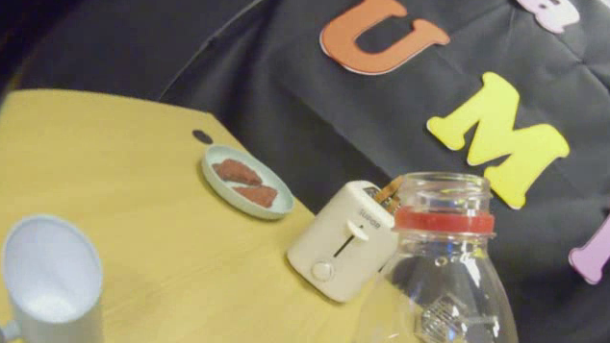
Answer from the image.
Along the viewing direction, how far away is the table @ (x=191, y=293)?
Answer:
10.2 inches
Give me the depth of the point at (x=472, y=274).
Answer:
3.0 inches
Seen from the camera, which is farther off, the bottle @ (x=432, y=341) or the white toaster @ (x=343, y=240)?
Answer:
The white toaster
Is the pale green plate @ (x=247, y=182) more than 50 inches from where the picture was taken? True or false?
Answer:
False
